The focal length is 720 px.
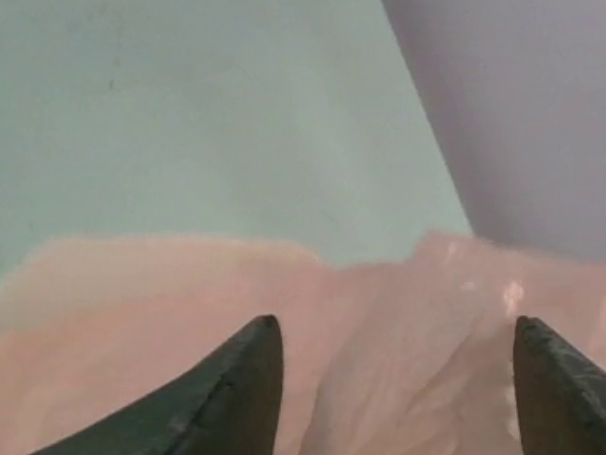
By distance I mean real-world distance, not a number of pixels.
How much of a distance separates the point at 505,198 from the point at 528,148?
0.071 m

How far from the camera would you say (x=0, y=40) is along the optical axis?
50.9 centimetres

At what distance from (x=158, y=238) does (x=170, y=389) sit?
1.478ft

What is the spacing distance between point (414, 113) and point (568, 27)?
0.190 m

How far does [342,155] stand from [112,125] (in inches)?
9.39

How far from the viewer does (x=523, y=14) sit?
2.501 ft

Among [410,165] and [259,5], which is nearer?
[259,5]

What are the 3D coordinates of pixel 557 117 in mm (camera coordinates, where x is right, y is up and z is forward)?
(285, 124, 771)

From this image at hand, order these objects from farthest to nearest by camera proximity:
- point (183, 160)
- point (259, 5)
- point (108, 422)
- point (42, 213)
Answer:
point (259, 5) > point (183, 160) > point (42, 213) > point (108, 422)

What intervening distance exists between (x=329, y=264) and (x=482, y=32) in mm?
346

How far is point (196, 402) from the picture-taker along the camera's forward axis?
0.098 meters

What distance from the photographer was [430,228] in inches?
30.35

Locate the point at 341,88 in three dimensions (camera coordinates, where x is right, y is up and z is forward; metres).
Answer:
(0.041, 0.140, 0.726)

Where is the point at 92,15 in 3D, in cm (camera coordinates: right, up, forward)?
(-15.3, 15.7, 55.8)

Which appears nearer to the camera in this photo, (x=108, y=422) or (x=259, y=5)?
(x=108, y=422)

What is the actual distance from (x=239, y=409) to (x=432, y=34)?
796mm

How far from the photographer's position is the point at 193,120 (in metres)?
0.597

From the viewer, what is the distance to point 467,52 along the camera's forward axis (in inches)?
32.34

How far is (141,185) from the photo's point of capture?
0.551 metres

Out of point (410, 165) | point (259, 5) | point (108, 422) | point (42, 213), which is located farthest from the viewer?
point (410, 165)

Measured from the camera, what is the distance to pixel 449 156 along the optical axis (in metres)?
0.880

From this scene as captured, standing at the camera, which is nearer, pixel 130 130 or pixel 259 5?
pixel 130 130

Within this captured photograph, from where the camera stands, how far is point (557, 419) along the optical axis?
0.332 ft
